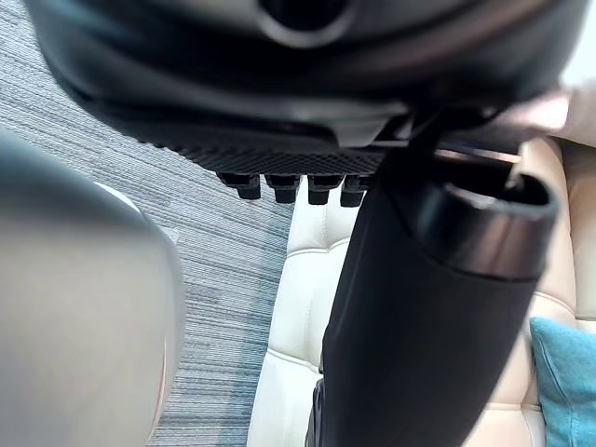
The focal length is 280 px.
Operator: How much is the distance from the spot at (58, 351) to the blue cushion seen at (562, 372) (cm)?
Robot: 59.2
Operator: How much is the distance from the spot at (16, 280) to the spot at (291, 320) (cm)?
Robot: 47.0
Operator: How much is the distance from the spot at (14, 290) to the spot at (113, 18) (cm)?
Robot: 12.3
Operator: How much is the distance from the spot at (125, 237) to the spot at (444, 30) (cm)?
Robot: 21.1
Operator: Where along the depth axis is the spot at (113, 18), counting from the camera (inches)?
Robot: 1.5
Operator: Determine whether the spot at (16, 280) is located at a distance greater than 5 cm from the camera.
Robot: yes
